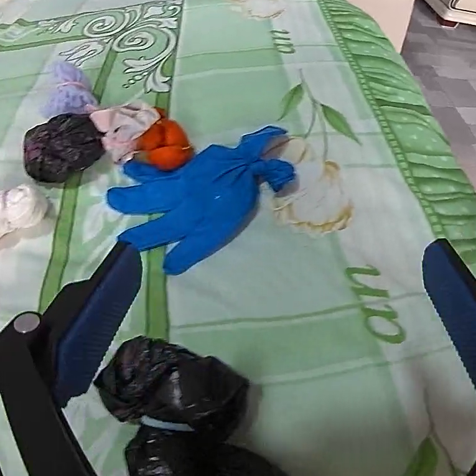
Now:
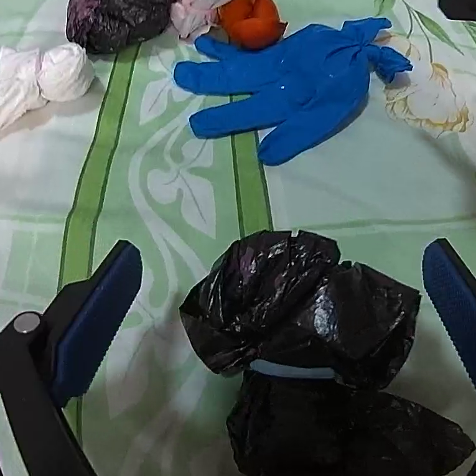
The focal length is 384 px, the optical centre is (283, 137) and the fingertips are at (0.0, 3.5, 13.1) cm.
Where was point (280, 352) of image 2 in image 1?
[154, 412]
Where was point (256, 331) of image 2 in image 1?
[136, 399]
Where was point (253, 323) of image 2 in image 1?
[131, 394]
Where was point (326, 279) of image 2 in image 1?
[177, 369]
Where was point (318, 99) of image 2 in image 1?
[209, 218]
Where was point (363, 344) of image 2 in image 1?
[201, 411]
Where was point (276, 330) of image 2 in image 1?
[151, 398]
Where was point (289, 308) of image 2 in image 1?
[153, 386]
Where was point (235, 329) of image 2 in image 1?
[124, 397]
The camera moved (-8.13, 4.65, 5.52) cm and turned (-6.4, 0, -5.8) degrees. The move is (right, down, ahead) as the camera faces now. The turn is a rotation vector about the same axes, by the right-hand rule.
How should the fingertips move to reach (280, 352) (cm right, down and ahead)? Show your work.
In image 1: (154, 412)
Lens distortion: too large to triangulate
Depth by eye ≈ 11.5 cm
Right of the camera ≈ -0.1 cm
Down from the camera ≈ 7.3 cm
From the fingertips = (right, down, depth) − fingertips = (-0.1, 7.3, 11.5) − (0.0, 3.5, 13.1) = (-0.1, 3.8, -1.6) cm
Between the fingers? no
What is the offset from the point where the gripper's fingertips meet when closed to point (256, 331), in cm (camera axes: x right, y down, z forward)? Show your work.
In image 1: (136, 399)
Lens distortion: too large to triangulate
Depth by eye ≈ 11.3 cm
Right of the camera ≈ -0.9 cm
Down from the camera ≈ 6.3 cm
From the fingertips = (right, down, depth) − fingertips = (-0.9, 6.3, 11.3) − (0.0, 3.5, 13.1) = (-0.9, 2.8, -1.8) cm
Between the fingers? no
